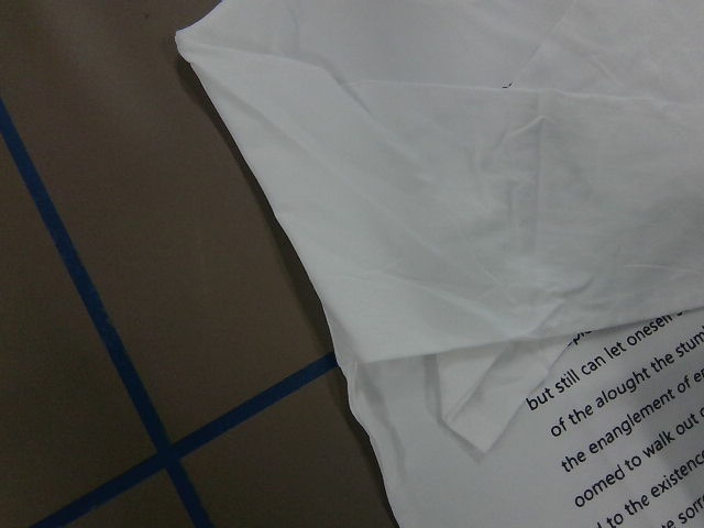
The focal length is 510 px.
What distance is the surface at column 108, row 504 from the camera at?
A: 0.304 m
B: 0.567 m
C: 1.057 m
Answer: A
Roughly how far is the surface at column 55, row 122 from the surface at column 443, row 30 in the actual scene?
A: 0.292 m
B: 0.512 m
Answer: A
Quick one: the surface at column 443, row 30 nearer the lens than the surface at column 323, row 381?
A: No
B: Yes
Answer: A
